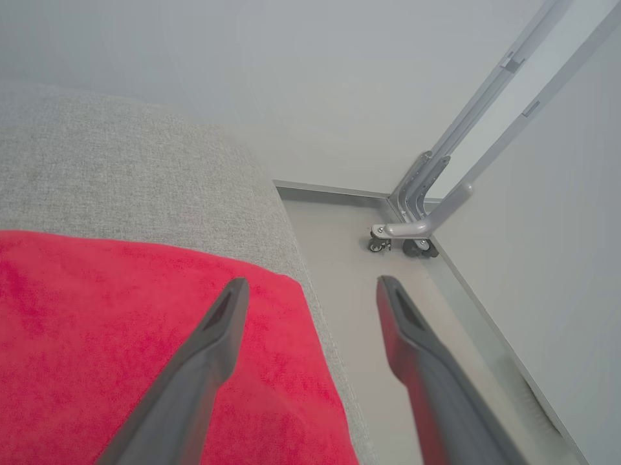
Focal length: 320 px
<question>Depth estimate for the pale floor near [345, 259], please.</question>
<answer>77.3 cm</answer>
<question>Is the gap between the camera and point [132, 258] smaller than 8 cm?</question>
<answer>no</answer>
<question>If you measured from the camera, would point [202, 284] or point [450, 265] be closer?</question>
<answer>point [202, 284]</answer>
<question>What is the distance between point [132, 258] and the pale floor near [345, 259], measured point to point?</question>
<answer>63.7 cm</answer>
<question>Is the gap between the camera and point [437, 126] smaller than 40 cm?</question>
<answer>no</answer>
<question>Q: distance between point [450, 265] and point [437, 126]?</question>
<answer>33.8 cm</answer>
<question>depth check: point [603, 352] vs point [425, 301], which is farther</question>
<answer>point [425, 301]</answer>
